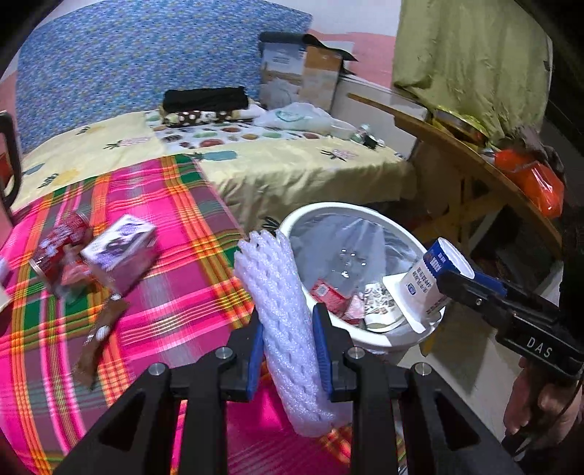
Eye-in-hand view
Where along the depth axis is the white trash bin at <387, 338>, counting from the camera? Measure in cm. 19.0cm.
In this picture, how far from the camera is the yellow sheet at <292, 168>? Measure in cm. 63.4cm.
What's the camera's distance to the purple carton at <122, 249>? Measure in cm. 16.4cm.
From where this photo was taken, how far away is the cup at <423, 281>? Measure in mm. 153mm.
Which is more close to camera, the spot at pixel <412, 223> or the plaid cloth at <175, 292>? The plaid cloth at <175, 292>.
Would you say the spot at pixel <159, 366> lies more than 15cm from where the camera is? No.
